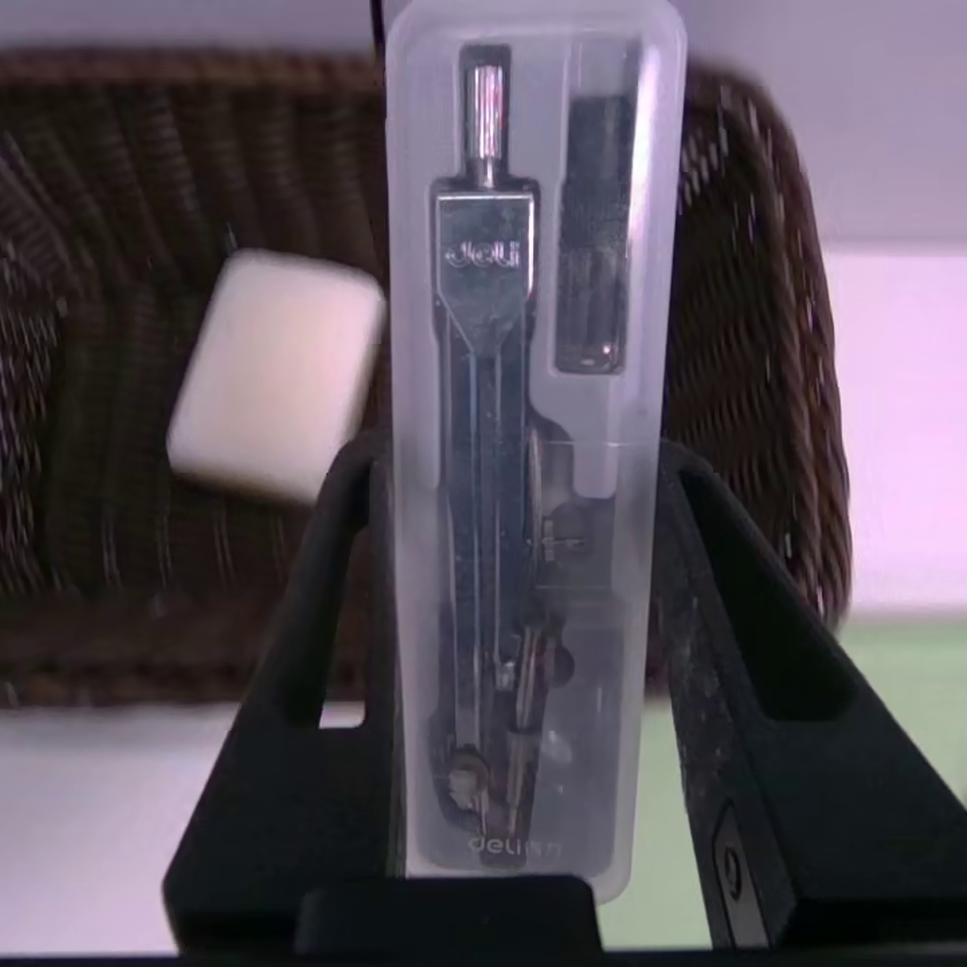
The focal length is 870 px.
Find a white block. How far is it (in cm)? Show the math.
Position in the image: (278, 371)
Edge pixels: (243, 491), (314, 261)
Apparent size = √((314 - 243)² + (491 - 261)²) = 241 px
Actual size ≈ 9.0 cm
Distance = focal length × actual size / apparent size = 870 × 9.0 / 241 = 32.5 cm
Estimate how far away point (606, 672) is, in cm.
14.4
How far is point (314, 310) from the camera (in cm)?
31.6
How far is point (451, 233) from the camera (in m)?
0.129
